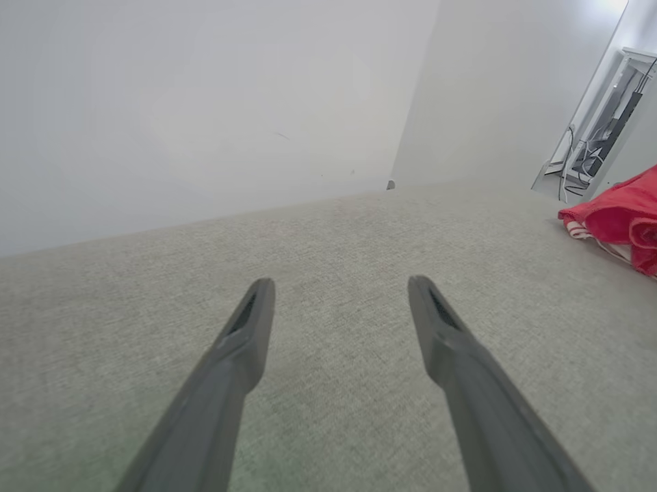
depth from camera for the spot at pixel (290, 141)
44.6 centimetres.
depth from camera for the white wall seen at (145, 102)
31.8 centimetres.
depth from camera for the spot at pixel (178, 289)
18.8 centimetres.
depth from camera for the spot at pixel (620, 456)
13.7 centimetres.
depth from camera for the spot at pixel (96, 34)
27.0 centimetres.
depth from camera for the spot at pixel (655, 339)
21.1 centimetres.
